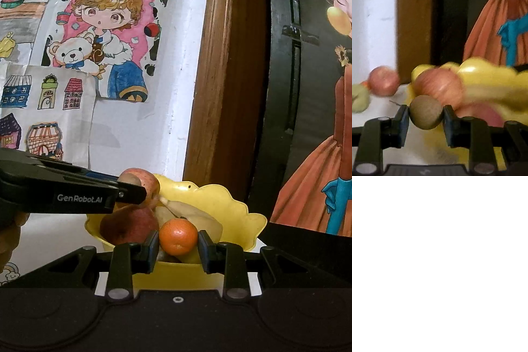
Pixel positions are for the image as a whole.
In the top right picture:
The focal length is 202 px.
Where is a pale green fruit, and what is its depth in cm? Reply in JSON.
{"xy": [356, 98], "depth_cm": 34.1}
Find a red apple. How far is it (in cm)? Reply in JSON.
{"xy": [383, 81], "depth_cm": 40.2}
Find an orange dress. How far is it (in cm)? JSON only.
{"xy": [489, 29], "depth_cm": 75.3}
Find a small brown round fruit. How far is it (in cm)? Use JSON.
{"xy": [425, 112], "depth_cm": 14.3}
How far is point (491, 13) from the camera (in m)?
0.731
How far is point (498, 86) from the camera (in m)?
0.277
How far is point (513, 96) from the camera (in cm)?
24.4
